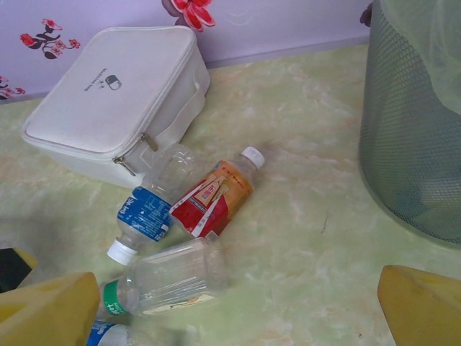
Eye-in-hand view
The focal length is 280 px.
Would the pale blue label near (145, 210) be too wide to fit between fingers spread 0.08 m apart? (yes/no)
No.

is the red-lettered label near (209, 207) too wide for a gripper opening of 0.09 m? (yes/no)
No.

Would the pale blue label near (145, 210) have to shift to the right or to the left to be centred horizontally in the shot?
Right.

